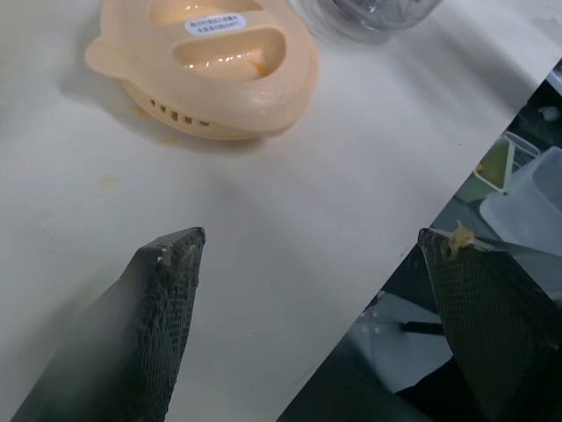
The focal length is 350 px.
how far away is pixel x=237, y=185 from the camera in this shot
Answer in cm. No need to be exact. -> 19cm
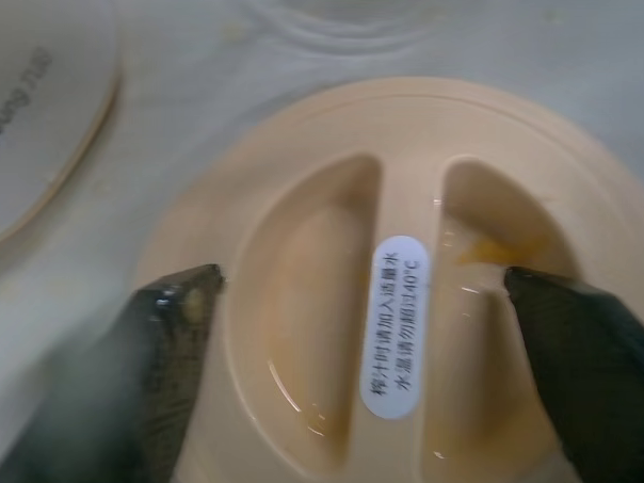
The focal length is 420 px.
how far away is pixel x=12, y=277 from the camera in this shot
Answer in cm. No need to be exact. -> 14cm
